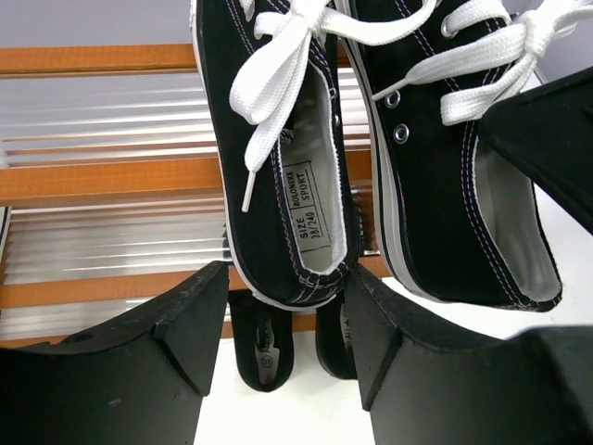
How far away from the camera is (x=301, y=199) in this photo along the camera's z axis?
0.493 ft

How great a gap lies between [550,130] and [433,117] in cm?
5.1

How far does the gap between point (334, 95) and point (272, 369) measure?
0.324m

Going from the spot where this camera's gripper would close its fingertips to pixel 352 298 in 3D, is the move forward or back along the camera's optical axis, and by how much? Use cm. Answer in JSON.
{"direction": "back", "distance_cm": 2.1}

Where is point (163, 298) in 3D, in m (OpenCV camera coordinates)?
(-0.038, 0.020, 0.102)

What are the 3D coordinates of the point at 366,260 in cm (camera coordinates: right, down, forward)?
(6.3, 3.1, 34.2)

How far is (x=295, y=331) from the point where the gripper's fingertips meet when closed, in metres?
0.325

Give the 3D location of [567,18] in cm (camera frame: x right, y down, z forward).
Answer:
(9.1, -7.1, 12.2)

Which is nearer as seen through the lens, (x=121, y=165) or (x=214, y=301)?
(x=214, y=301)

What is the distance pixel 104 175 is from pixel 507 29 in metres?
0.207

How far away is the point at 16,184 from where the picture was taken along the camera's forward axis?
0.657 ft

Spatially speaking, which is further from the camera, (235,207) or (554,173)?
(235,207)

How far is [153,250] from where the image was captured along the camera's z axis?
47.6 cm

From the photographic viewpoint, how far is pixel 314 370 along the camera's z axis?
45.5cm

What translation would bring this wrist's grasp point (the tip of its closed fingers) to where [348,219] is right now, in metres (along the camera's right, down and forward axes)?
(0.025, -0.019, -0.009)

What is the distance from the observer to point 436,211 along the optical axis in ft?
0.522

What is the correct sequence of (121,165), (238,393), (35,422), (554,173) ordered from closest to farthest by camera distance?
(35,422), (554,173), (121,165), (238,393)

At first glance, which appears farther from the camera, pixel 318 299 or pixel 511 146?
pixel 318 299

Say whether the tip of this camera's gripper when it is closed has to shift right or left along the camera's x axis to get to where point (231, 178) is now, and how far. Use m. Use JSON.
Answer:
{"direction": "left", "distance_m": 0.026}

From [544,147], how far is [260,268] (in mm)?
111

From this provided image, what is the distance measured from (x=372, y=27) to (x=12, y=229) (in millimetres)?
393

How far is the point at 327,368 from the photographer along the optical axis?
408 mm

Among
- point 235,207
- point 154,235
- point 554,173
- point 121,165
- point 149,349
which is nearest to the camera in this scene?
point 149,349

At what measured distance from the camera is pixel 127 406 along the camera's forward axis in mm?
66

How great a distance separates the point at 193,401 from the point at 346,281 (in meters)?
0.068

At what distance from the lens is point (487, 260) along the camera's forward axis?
144 millimetres

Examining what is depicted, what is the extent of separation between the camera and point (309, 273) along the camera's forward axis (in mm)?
143
